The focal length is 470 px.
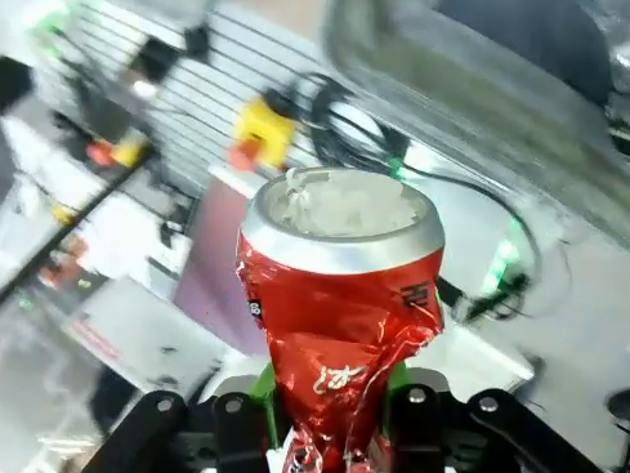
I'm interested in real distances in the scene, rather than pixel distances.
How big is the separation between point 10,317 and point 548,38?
3.722 m

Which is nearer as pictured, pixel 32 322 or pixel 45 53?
pixel 45 53

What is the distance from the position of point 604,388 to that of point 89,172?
1994 millimetres

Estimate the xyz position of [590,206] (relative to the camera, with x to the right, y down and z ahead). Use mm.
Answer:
(160, -17, 238)

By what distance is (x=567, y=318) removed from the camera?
151.6 cm

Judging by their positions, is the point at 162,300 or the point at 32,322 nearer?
the point at 162,300

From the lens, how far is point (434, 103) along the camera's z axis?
0.255 meters

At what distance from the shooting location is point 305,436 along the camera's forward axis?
0.118 metres

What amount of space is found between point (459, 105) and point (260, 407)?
219 mm

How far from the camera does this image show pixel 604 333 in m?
1.455

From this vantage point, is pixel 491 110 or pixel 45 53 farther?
pixel 45 53

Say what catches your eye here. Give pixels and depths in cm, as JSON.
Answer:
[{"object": "crushed red can", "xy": [339, 328], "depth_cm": 10.7}]

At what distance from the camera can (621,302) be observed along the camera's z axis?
1336mm

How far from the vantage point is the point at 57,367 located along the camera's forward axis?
3.037 meters

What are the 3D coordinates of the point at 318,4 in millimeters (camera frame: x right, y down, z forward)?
(2, -172, 318)

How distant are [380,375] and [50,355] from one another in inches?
143.67

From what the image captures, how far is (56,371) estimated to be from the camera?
302.0 centimetres

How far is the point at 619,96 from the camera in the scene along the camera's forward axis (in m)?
0.216
